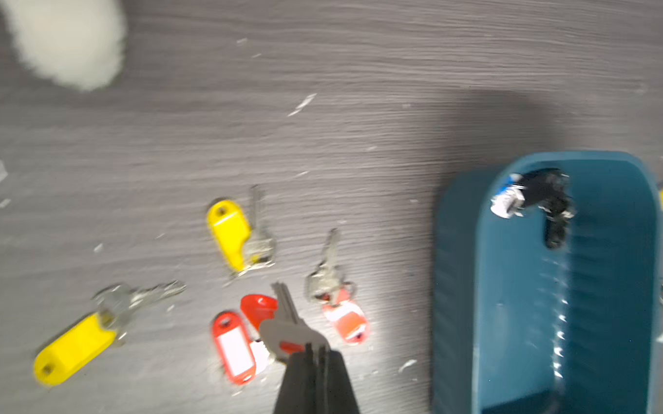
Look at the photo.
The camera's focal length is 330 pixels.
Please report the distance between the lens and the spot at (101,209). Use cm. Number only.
19.6
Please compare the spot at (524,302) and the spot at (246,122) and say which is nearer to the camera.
spot at (246,122)
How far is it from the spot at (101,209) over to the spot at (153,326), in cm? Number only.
8.0
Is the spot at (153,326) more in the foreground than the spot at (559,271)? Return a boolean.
True
